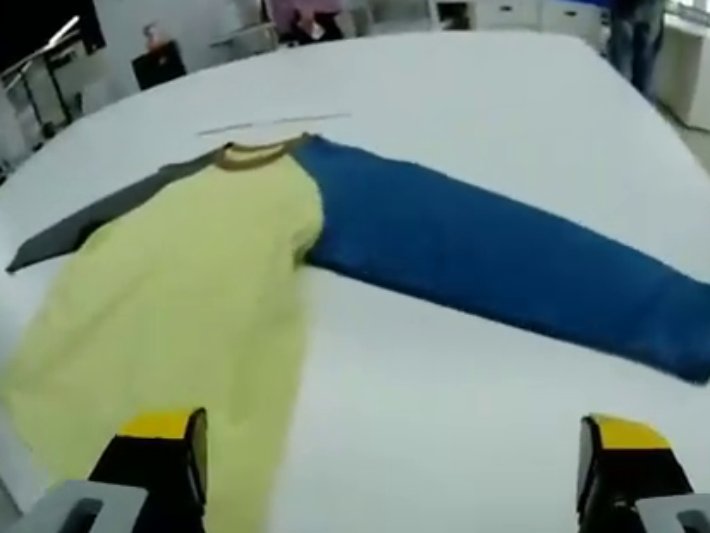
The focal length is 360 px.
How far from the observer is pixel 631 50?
1371mm

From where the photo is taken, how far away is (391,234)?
271 millimetres

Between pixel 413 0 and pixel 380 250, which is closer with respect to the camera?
pixel 380 250

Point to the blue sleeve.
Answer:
[502,262]

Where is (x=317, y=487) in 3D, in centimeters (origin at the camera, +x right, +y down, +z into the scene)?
(-2.2, 11.5, 16.5)

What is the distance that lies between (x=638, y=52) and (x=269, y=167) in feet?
7.53

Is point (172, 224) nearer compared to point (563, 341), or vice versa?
point (563, 341)

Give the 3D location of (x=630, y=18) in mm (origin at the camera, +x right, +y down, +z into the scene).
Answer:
(1509, -1380, 1236)

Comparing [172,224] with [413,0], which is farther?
[413,0]

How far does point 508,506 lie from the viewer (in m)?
0.14

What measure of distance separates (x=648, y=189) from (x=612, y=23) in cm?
209.1

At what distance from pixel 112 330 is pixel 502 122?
0.45m

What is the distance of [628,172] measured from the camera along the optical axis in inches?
10.52

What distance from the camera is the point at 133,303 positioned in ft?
0.93

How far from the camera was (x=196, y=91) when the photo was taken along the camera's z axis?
2.525ft

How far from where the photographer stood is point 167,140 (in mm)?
567

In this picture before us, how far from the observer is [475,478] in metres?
0.15

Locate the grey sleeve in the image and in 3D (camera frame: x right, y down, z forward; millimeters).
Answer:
(73, 231), at (-427, -46, 428)

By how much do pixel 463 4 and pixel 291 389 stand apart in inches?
92.70
